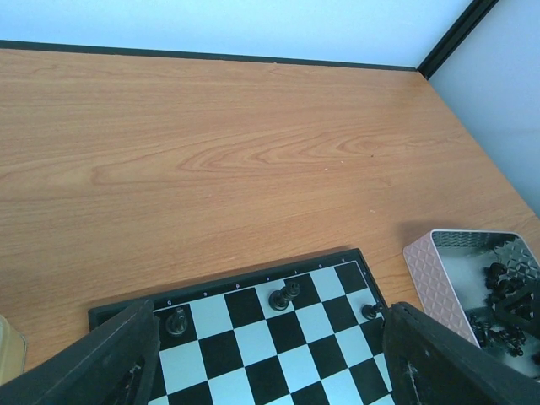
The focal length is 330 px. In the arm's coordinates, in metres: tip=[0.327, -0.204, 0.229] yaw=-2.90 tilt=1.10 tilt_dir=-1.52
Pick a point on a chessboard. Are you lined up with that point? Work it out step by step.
Chessboard: at (242, 352)
Going straight down, the gripper lands at: (177, 398)
Error right in the image ≈ 0.047 m
Error up in the image ≈ 0.035 m
Image right, in the arm's axes = (cos(yaw), sin(yaw)) = (cos(-2.90), sin(-2.90)) = (-0.971, -0.239)
Image up, in the arm's axes = (-sin(yaw), cos(yaw)) = (0.239, -0.971)
Move = error right × image right + error up × image up = 0.047 × (-0.971, -0.239) + 0.035 × (0.239, -0.971) = (-0.037, -0.045) m
Target = tip + move = (0.327, -0.204) + (-0.037, -0.045) = (0.290, -0.249) m
Length of the move = √((-0.037)² + (-0.045)²) = 0.058 m
Lined up (within 0.02 m)? 0.058 ≥ 0.02, so no
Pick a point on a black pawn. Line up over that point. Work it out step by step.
Black pawn: at (280, 299)
Going straight down, the gripper lands at: (177, 398)
Error right in the image ≈ 0.075 m
Error up in the image ≈ 0.080 m
Image right, in the arm's axes = (cos(yaw), sin(yaw)) = (cos(-2.90), sin(-2.90)) = (-0.971, -0.239)
Image up, in the arm's axes = (-sin(yaw), cos(yaw)) = (0.239, -0.971)
Move = error right × image right + error up × image up = 0.075 × (-0.971, -0.239) + 0.080 × (0.239, -0.971) = (-0.054, -0.096) m
Target = tip + move = (0.327, -0.204) + (-0.054, -0.096) = (0.273, -0.300) m
Length of the move = √((-0.054)² + (-0.096)²) = 0.110 m
Already lined up (within 0.02 m)? 0.110 ≥ 0.02, so no
